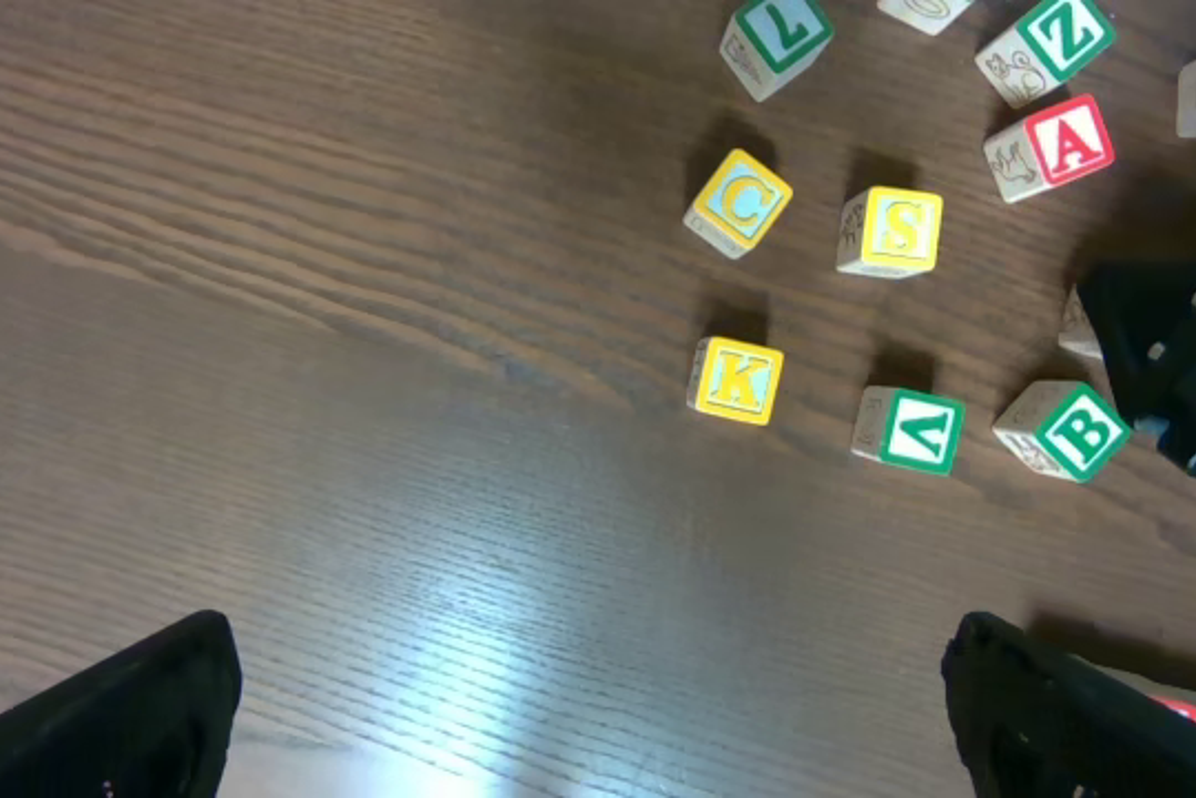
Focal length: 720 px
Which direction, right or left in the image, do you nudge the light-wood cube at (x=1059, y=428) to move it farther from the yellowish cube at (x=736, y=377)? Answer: right
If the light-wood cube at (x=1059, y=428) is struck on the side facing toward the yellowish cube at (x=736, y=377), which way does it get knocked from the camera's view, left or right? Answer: right
